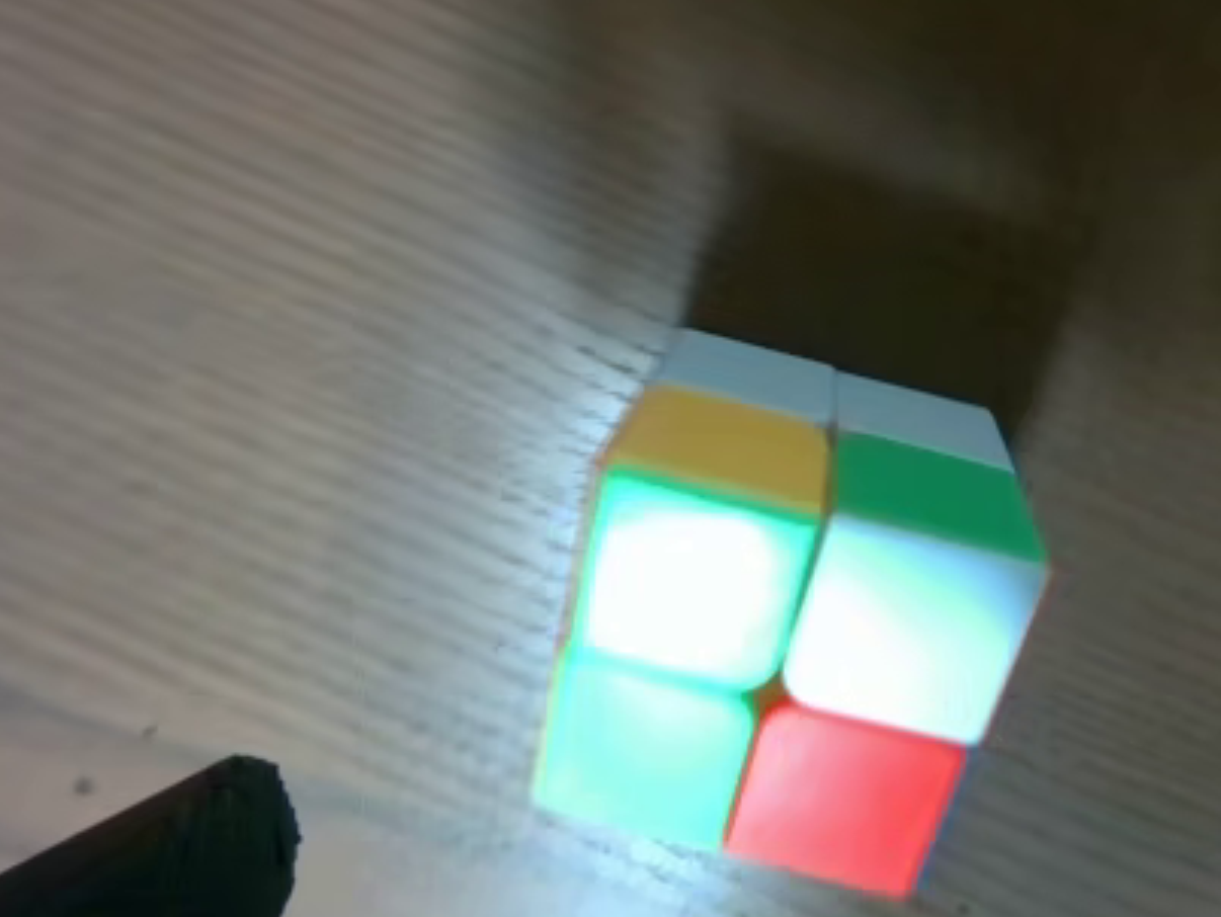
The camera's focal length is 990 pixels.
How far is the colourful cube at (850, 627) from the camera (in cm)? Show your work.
Actual span ~ 4.8 cm
Endpoints: (583, 561), (1010, 668)
Span in the image = sqrt((1010 - 583)**2 + (668 - 561)**2) = 440 px
Distance from the camera = focal length * actual span / span in the image = 990 * 4.8 / 440 = 10.8 cm
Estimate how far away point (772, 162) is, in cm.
13.7
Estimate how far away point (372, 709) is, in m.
0.182
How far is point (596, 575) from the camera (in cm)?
10.6
